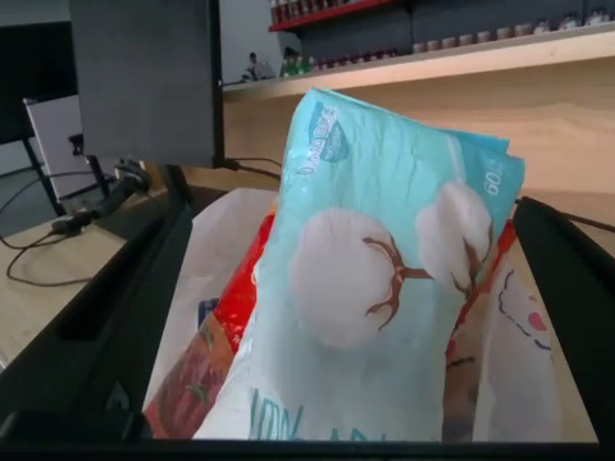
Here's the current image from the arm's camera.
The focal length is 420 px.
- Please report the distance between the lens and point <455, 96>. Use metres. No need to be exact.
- 0.47 metres
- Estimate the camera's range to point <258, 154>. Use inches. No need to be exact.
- 29 inches
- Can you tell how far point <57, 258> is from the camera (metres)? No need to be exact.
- 0.61 metres
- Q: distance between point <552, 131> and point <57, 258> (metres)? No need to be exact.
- 0.65 metres
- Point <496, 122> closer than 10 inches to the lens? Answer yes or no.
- No
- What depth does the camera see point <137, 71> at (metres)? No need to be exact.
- 0.55 metres
